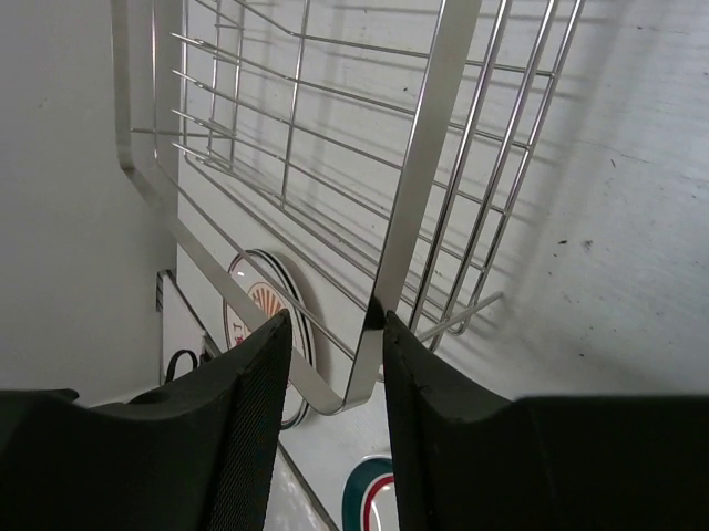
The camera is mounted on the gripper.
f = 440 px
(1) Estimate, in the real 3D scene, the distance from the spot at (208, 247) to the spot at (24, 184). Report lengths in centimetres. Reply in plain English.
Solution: Straight line: 28.4cm.
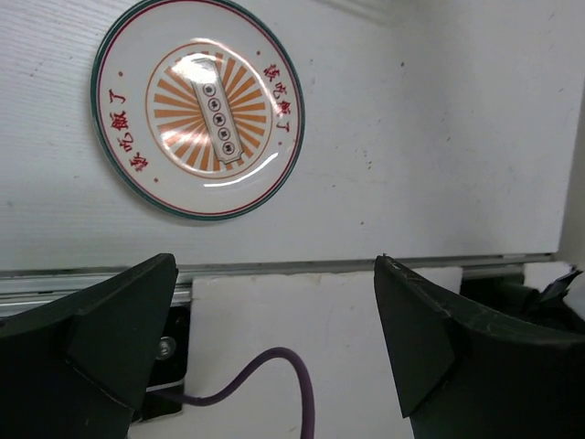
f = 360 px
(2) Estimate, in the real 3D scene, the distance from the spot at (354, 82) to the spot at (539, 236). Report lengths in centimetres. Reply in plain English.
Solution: Straight line: 52.4cm.
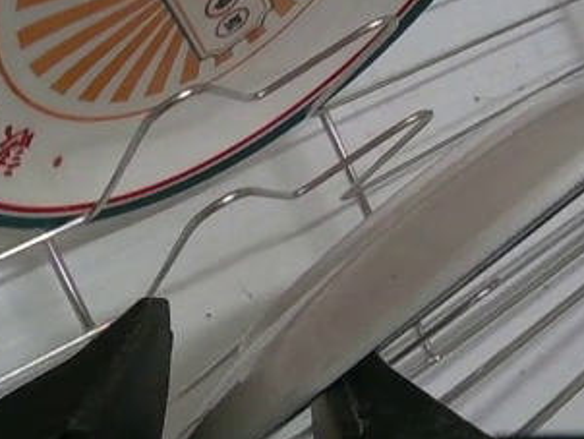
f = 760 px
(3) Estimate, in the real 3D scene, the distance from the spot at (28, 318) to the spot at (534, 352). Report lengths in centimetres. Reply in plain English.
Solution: Straight line: 22.7cm.
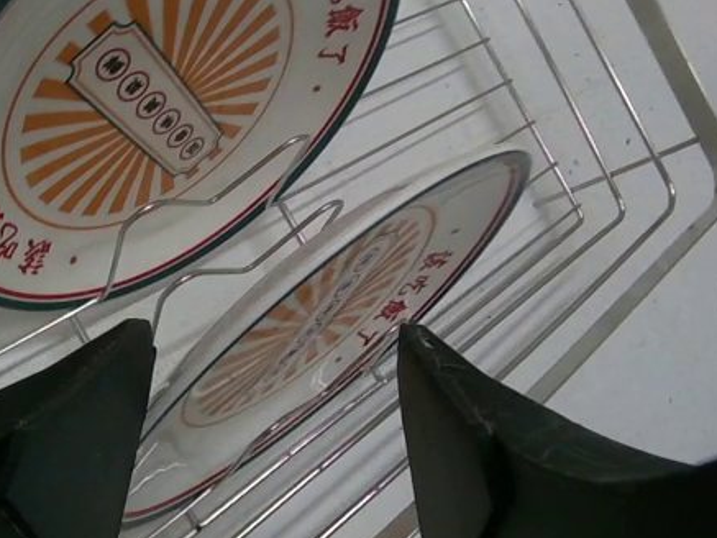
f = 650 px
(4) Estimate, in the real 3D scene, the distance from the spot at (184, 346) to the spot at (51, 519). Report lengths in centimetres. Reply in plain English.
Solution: Straight line: 20.7cm.
